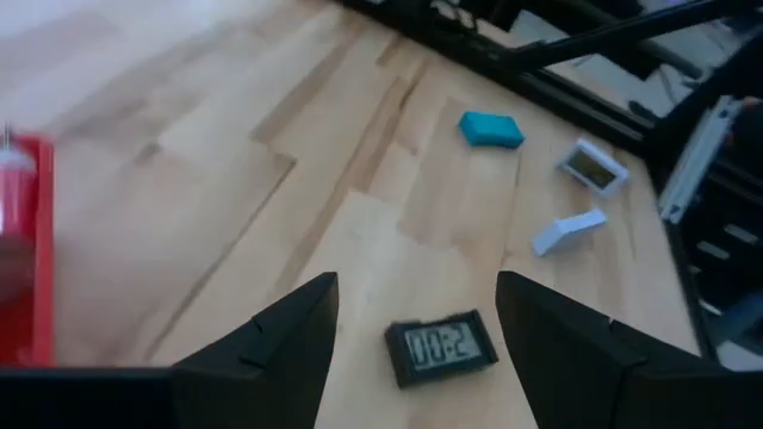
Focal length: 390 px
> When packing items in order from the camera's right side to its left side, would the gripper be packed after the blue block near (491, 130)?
yes
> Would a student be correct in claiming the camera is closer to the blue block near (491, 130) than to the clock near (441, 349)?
no
